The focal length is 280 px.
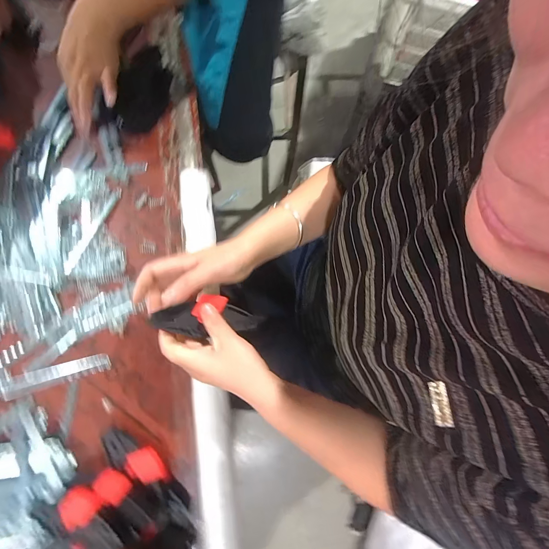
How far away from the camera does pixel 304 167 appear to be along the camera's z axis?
737 mm

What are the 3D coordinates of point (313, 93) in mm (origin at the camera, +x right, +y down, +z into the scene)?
(187, -873, 1335)

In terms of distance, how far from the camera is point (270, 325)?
0.579 meters

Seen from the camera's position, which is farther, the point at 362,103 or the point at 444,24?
the point at 362,103

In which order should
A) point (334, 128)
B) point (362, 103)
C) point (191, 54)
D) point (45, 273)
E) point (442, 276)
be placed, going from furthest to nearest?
point (334, 128) > point (362, 103) > point (191, 54) > point (45, 273) > point (442, 276)

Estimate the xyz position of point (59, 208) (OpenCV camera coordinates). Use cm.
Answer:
(-32.9, -10.1, 42.4)

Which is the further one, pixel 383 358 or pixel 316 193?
pixel 316 193

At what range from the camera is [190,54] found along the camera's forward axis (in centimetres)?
46.7

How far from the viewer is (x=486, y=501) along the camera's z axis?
0.153m

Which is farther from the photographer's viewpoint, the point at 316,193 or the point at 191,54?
the point at 191,54

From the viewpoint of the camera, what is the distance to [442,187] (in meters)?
0.213

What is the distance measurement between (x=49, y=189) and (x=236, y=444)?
0.967 metres

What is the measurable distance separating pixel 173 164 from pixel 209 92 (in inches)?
6.55

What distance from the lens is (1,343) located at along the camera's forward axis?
1.285 ft

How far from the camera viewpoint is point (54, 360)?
38.8cm

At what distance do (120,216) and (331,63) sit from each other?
142.3 centimetres

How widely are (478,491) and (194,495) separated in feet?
1.079

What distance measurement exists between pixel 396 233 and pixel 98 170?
1.494 feet

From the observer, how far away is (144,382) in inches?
15.12

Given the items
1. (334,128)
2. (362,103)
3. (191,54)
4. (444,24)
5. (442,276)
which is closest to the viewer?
(442,276)

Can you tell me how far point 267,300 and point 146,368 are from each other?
0.255 metres

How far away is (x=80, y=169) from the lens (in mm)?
443

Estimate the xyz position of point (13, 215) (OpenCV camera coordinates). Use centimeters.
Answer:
(-39.2, -9.0, 41.7)
